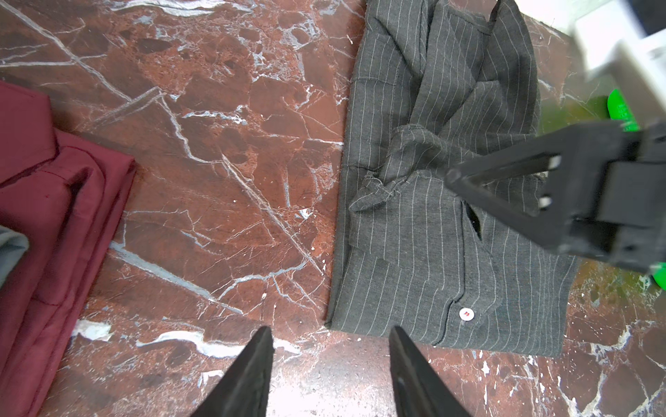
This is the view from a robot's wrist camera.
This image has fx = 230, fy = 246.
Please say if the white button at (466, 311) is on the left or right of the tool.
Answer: right
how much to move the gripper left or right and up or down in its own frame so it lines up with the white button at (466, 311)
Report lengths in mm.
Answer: right: 122 millimeters, then down: 84 millimeters
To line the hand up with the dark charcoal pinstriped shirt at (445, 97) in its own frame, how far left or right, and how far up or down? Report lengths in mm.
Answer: right: 133 millimeters, then up: 73 millimeters
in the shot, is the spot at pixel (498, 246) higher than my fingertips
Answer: yes
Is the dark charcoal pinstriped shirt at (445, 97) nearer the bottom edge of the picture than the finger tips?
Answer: no
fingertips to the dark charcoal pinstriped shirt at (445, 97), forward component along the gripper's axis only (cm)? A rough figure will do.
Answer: 23 centimeters
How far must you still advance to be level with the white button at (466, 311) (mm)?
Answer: 85 millimeters
